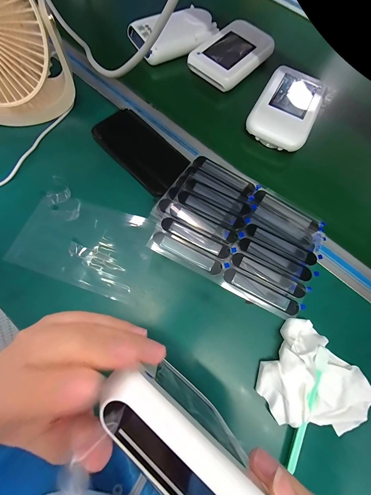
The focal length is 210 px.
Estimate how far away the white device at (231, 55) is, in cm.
37.9
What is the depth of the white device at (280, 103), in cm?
34.3
